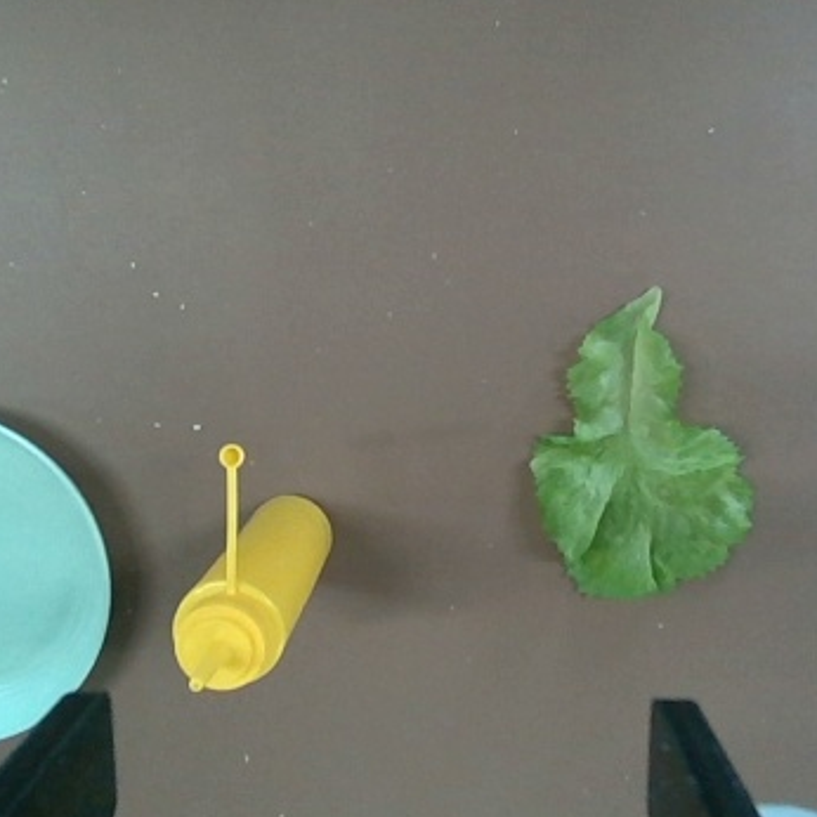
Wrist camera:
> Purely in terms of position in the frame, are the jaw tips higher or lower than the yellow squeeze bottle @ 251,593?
Lower
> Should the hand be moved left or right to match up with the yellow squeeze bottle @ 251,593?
Left
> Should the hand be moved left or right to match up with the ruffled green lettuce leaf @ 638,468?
Right
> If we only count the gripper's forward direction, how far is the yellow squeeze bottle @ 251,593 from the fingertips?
21.3 centimetres
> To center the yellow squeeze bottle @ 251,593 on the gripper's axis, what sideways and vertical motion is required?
Left 7.0 centimetres, then down 5.2 centimetres
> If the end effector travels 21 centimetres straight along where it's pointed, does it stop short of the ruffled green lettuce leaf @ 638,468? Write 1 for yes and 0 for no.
1
